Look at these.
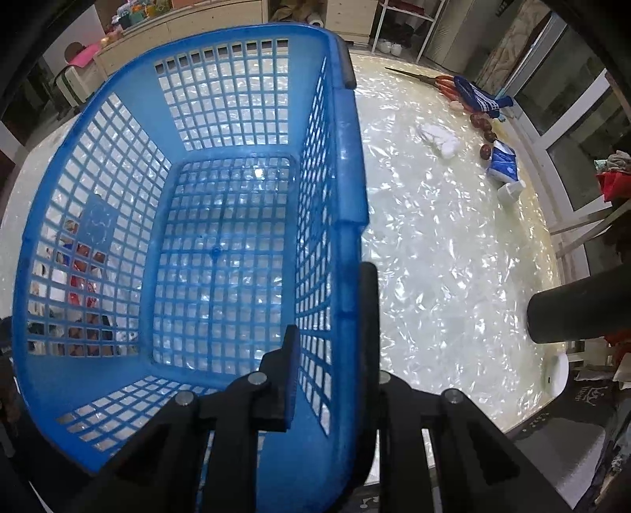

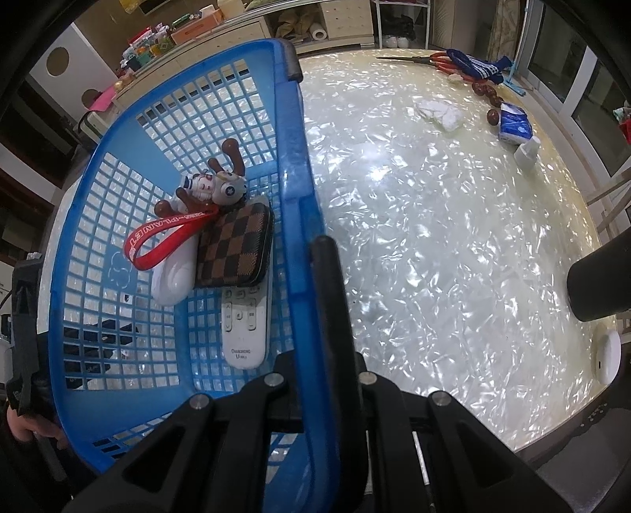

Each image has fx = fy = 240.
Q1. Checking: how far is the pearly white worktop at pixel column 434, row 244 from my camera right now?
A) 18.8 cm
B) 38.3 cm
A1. A

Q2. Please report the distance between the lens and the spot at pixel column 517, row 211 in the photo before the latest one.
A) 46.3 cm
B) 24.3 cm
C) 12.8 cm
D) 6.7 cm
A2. B

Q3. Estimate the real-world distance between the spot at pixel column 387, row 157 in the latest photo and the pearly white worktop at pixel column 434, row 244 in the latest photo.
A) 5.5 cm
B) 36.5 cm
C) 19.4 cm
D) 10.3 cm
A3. D

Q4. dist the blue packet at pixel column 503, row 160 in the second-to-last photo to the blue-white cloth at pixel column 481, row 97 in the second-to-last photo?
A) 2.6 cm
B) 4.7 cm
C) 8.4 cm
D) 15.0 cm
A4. D

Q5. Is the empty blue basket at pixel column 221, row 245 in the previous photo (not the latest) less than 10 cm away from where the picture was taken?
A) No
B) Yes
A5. A

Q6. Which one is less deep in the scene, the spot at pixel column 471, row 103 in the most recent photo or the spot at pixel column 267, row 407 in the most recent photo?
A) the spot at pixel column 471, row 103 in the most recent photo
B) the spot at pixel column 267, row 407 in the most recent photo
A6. B

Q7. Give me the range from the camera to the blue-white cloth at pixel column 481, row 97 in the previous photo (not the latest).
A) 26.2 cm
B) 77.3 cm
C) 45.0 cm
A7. A

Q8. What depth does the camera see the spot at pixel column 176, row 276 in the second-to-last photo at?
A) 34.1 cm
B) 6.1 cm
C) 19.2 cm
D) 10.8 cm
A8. C

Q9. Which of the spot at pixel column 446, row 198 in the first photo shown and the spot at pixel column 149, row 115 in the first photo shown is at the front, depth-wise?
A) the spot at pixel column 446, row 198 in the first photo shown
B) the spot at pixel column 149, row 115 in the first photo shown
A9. B

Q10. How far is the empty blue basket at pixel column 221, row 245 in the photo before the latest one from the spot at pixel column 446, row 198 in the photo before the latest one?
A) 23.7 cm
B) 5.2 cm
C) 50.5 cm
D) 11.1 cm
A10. A

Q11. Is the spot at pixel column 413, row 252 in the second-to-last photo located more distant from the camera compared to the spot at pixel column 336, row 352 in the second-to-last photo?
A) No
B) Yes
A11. B

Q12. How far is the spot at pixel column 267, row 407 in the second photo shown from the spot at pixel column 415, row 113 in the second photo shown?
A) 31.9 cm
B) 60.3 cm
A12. A

